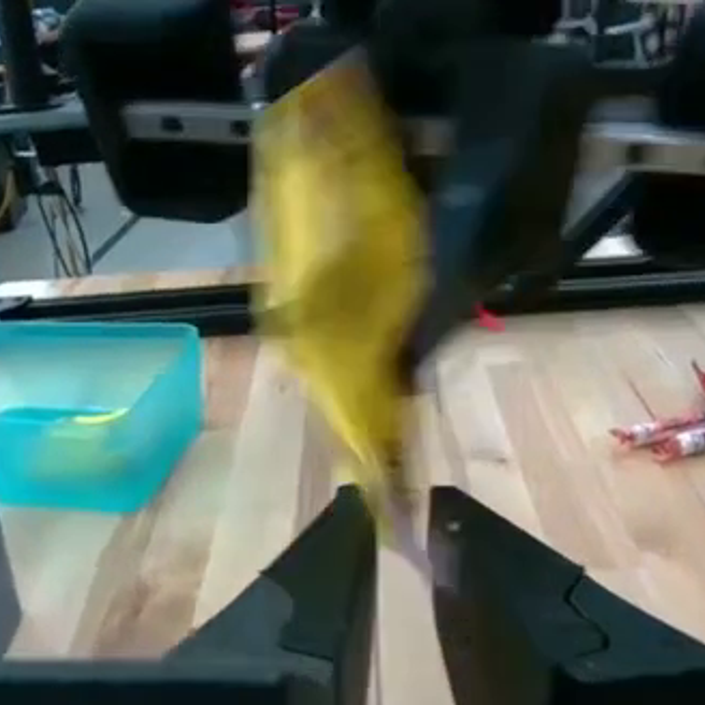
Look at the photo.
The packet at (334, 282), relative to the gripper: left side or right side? Left, as far as I can tell.
